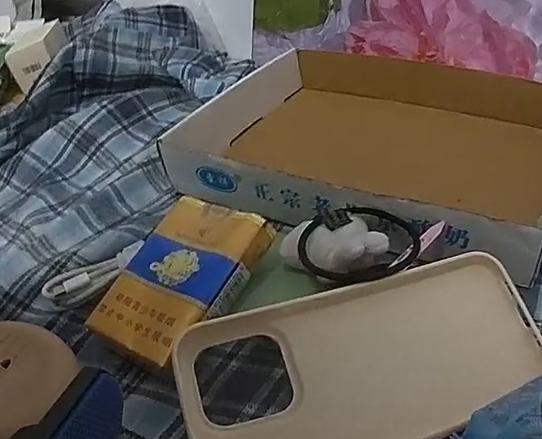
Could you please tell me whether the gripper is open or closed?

It appears to be open.

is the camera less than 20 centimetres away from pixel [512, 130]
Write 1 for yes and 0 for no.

0

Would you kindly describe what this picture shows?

A beige phone case, a yellow pack with a blue band, a white cable, a small white plush item with a black hair tie, and a shallow open cardboard box lie on and around plaid fabric.

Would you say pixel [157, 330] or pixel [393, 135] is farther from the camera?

pixel [393, 135]

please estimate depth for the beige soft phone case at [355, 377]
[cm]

18.7 centimetres

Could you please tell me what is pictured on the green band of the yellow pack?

The band is blue, with a gold emblem.

